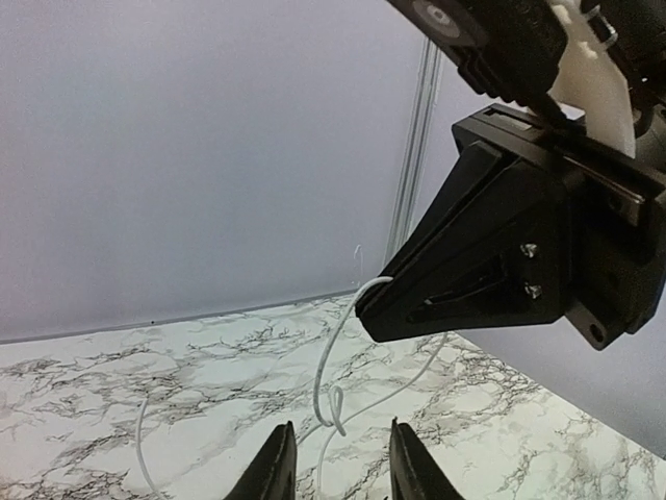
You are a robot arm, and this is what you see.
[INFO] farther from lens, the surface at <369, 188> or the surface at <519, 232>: surface at <369, 188>
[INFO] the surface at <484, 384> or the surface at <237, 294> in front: surface at <484, 384>
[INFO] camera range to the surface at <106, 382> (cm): 37
